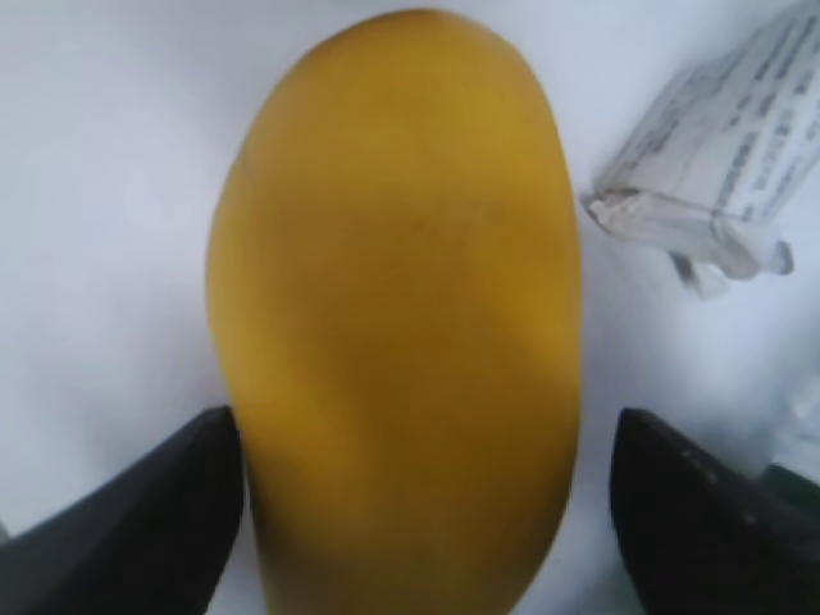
> How far does the hand need to go straight ahead to be even with the crumpled waste paper @ <718, 167>?
a) 15 mm b) 27 mm
a
> Tell me whether the crumpled waste paper @ <718, 167> is left or right of the end effector.
a) right b) left
a
> how much left or right till im lined up with the yellow-orange mango @ <397, 295>
[mm]
4 mm left
